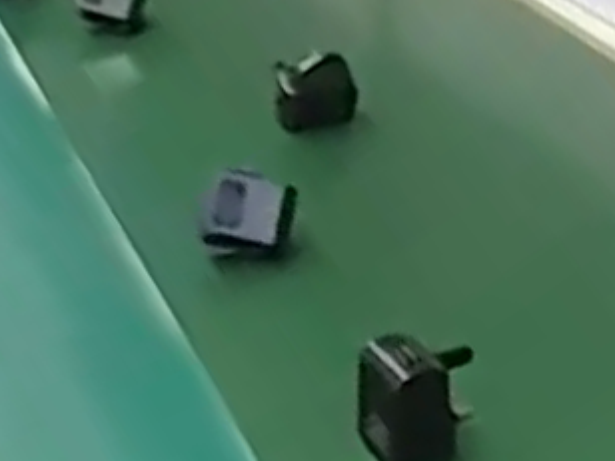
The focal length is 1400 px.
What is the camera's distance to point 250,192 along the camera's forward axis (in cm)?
73.6

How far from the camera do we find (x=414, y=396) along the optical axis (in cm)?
58.2

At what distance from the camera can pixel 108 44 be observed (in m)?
1.07

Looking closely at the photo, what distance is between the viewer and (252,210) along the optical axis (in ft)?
2.43

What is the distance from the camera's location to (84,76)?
1.09 meters

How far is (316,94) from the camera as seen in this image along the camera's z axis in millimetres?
907

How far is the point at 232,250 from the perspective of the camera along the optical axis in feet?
2.50

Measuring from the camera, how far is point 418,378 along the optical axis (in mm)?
579

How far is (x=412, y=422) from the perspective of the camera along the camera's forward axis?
586 millimetres
